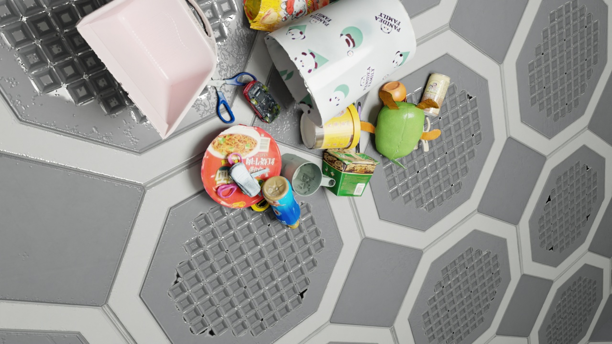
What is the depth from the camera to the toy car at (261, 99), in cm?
99.4
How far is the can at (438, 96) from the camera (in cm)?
125.7
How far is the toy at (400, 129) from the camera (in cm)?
115.8
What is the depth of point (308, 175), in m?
1.035
